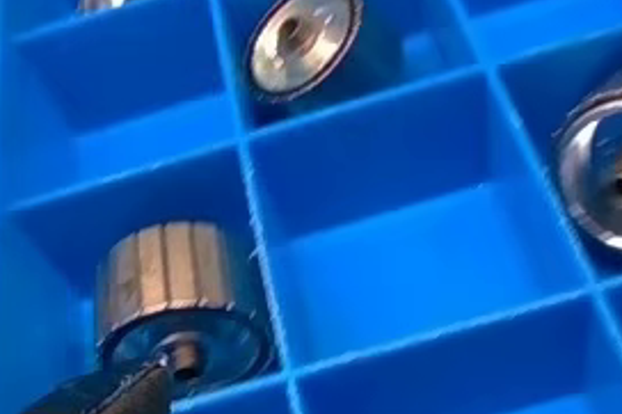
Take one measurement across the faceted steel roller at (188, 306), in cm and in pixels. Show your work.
True span ≈ 3.1 cm
Opposite edges: (96, 320), (262, 296)
Span in the image = √((262 − 96)² + (320 − 296)²) = 168 px
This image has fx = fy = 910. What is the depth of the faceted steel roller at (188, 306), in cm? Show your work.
Distance from the camera = focal length × true span / span in the image = 910 × 3.1 / 168 = 16.8 cm
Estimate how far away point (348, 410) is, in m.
0.16
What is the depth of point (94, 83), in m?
0.23
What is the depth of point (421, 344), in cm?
14.8
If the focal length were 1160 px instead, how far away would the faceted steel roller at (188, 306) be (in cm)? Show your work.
Distance from the camera = focal length × true span / span in the image = 1160 × 3.1 / 168 = 21.4 cm
